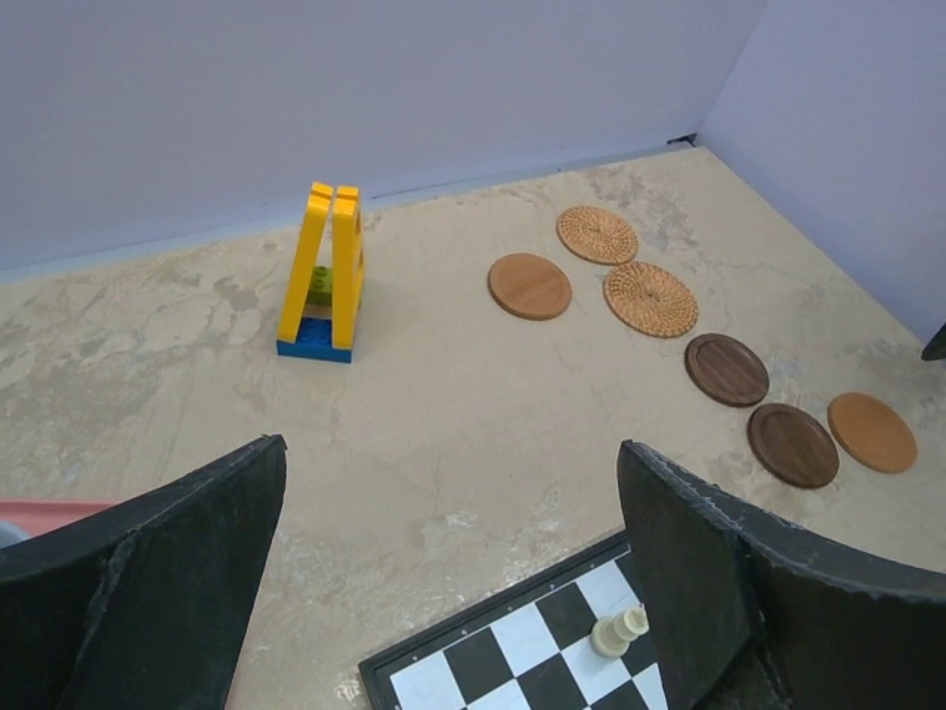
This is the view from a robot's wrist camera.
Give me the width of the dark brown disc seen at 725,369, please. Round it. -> about 3 in
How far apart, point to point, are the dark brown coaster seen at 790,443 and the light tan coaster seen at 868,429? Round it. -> about 4 in
